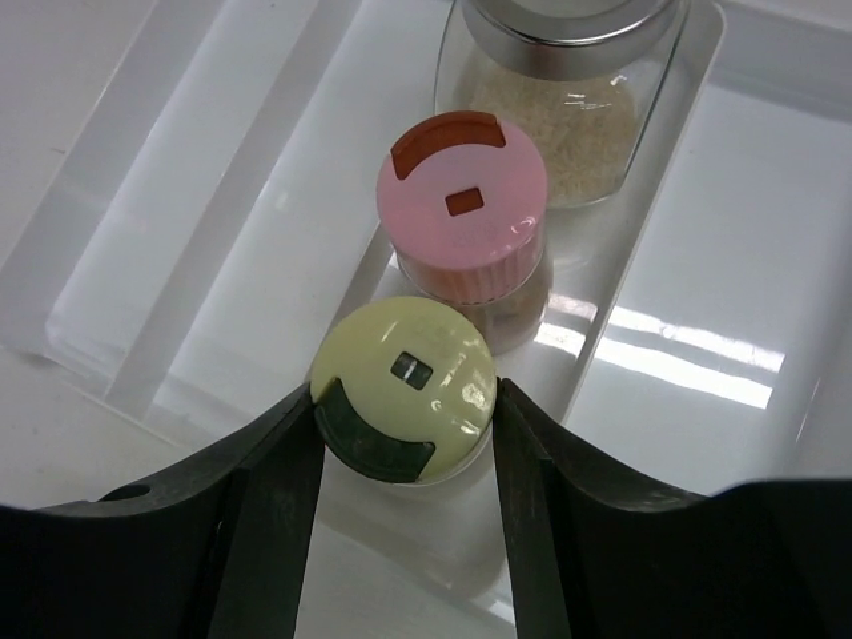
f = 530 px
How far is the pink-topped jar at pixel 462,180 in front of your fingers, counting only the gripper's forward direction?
4 cm
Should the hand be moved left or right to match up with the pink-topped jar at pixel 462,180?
right
